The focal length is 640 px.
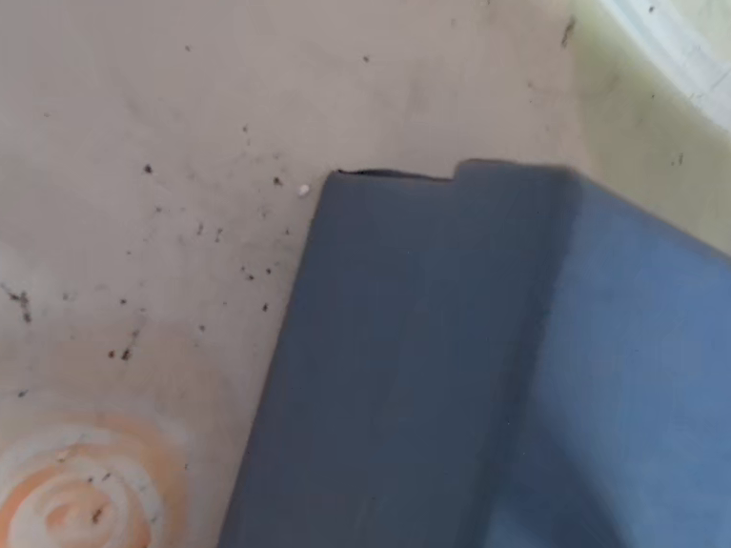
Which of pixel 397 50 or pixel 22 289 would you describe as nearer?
pixel 22 289

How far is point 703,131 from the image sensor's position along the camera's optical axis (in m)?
0.19

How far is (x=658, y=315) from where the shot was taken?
8.3cm

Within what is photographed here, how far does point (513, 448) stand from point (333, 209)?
6.9 centimetres

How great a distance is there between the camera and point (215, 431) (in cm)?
13.7

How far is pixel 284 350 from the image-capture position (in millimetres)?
135

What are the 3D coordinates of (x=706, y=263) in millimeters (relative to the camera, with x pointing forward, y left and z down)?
(86, -49, -1)

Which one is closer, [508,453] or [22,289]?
[508,453]

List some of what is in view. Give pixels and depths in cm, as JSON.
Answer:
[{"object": "box", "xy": [565, 424], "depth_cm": 7.8}]

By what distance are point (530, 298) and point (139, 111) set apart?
8.1 centimetres

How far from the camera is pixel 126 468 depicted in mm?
131

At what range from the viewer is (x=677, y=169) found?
19.0cm

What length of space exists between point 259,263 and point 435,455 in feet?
0.21

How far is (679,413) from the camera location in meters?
0.09

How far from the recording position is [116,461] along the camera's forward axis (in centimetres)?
13.0

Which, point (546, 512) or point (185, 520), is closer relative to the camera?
point (546, 512)

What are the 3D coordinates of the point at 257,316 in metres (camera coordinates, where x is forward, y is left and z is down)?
(0.137, 0.021, 0.008)
